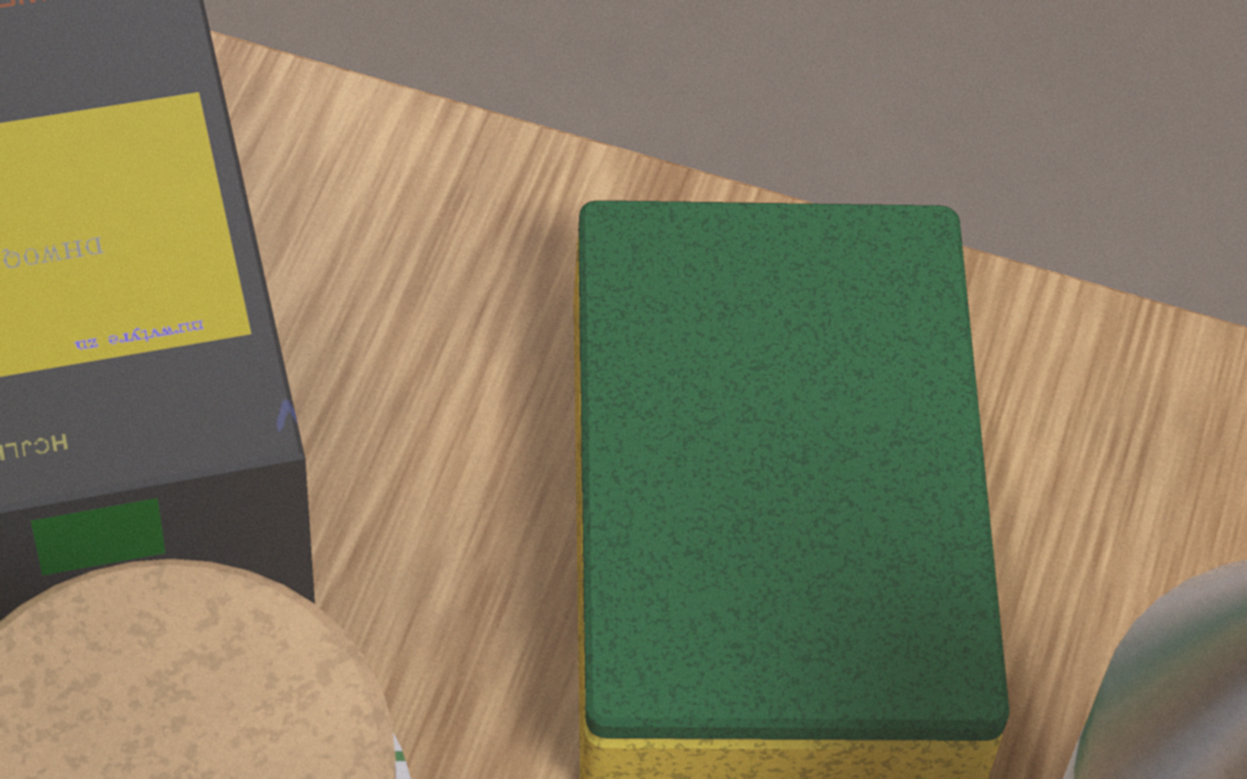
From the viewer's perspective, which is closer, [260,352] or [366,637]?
[260,352]

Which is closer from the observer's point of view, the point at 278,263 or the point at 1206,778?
the point at 1206,778

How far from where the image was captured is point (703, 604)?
1.524 feet

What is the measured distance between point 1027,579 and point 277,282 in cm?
13.8

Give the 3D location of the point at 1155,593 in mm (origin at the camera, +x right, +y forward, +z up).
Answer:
(88, 502, -34)

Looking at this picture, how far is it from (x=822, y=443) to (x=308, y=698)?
13.7 centimetres

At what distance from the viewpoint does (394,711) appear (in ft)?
1.583

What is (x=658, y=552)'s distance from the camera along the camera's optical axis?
469 millimetres

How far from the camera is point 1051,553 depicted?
1.657ft

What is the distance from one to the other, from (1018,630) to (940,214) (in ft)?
0.231

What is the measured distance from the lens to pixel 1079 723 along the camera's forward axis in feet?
1.600

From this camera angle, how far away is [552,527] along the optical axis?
1.649 feet

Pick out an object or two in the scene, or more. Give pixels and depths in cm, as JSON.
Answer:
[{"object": "sponge", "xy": [780, 496], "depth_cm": 47.6}]

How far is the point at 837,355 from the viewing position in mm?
491

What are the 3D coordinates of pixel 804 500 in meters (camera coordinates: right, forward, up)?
(0.028, 0.476, -0.017)

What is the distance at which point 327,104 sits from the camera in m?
0.549

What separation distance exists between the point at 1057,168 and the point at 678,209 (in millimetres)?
889

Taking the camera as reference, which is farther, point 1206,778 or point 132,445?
point 132,445
